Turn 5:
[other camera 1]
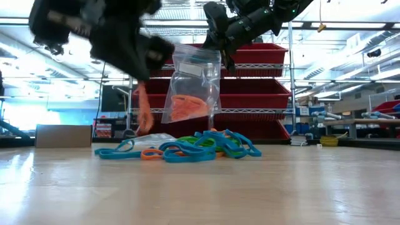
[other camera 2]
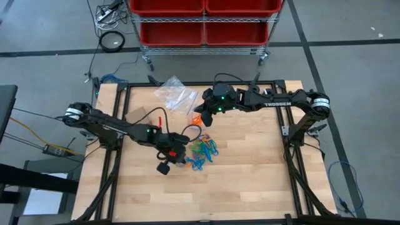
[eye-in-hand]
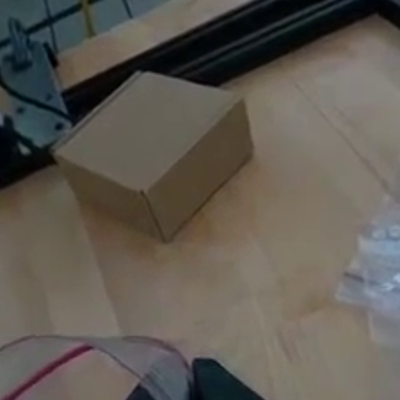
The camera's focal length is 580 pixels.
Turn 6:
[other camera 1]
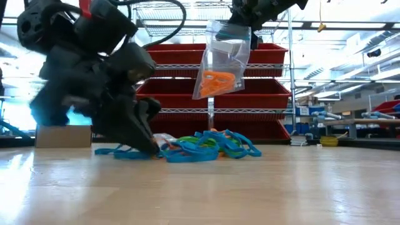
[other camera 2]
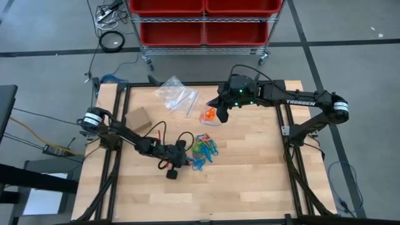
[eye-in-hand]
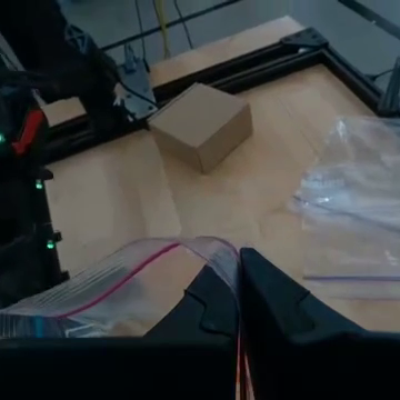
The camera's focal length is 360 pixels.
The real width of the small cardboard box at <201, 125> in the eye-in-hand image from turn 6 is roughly 125 mm.
